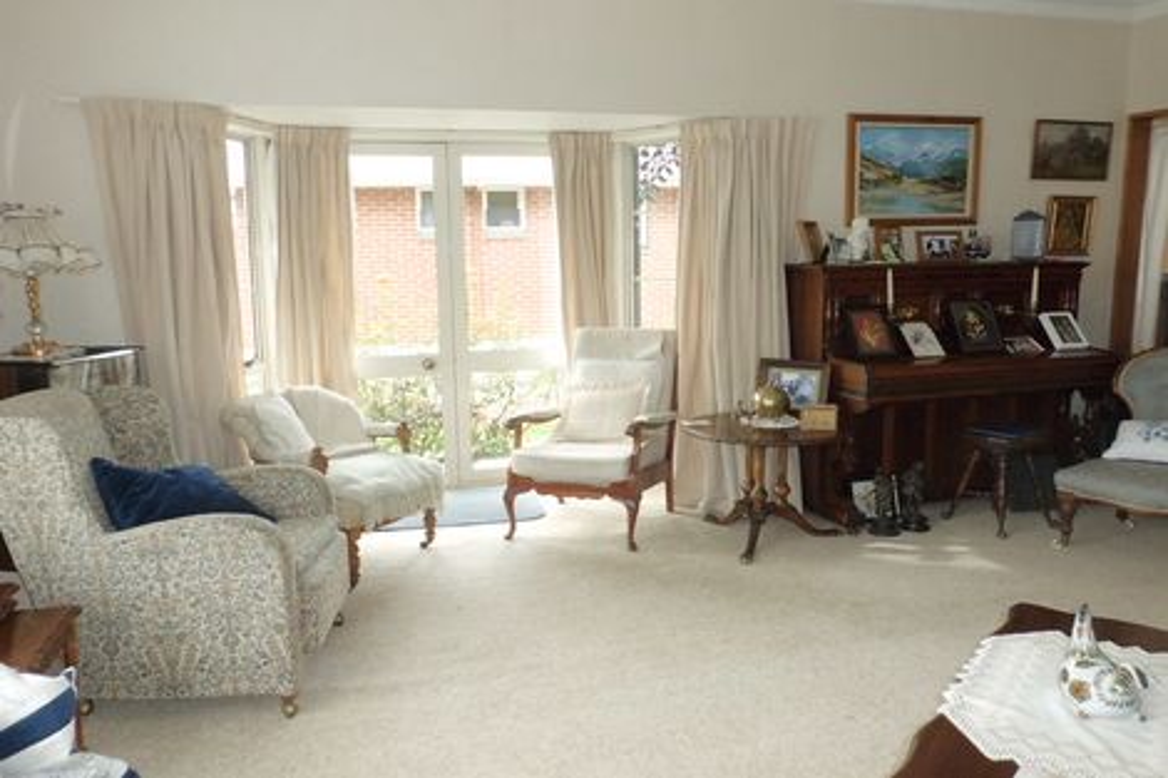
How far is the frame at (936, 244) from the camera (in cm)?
456.4
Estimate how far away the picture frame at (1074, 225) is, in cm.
496.2
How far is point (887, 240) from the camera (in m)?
4.287
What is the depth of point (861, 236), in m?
4.208
